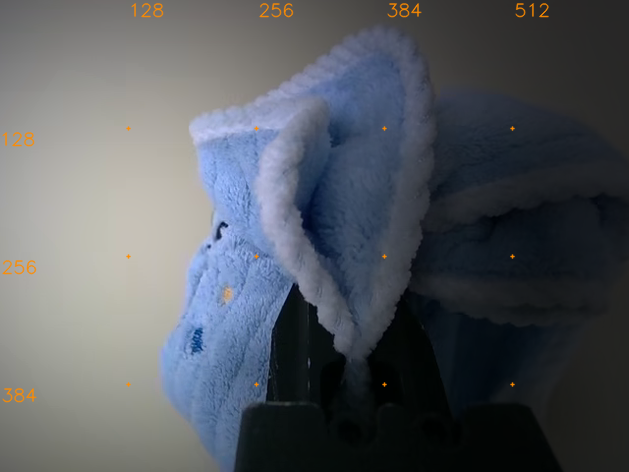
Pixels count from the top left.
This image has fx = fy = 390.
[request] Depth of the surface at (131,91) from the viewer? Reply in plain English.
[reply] Estimated at 22.3 cm.
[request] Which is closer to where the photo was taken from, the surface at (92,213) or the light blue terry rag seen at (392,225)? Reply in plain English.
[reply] The light blue terry rag seen at (392,225) is nearer the lens.
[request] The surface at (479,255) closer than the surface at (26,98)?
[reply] yep
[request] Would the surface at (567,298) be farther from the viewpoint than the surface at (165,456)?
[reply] nope
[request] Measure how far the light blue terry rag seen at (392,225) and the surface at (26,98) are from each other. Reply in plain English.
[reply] About 25.9 cm, straight-line.
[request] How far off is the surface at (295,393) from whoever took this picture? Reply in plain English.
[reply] Roughly 7.7 cm.
